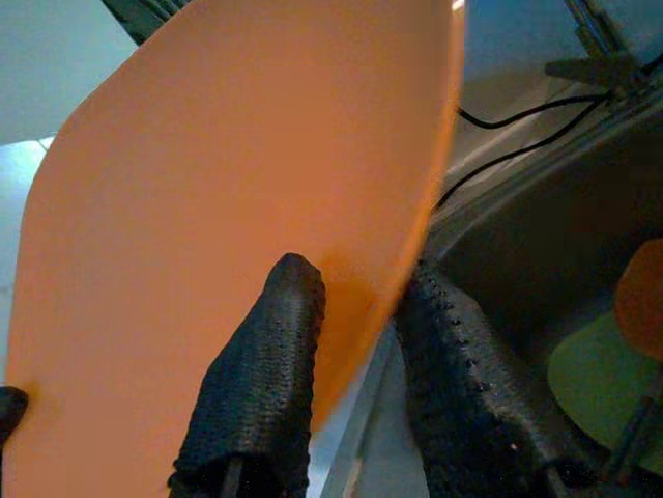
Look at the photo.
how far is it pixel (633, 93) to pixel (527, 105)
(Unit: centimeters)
Roughly 10.2 centimeters
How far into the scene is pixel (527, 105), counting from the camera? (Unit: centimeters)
Roughly 48.0 centimeters
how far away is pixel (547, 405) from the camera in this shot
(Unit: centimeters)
Roughly 6.0 centimeters
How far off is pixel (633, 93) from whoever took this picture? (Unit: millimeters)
Roughly 406 millimeters
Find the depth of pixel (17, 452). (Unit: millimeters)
Roughly 165 millimeters
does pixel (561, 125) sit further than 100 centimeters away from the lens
No
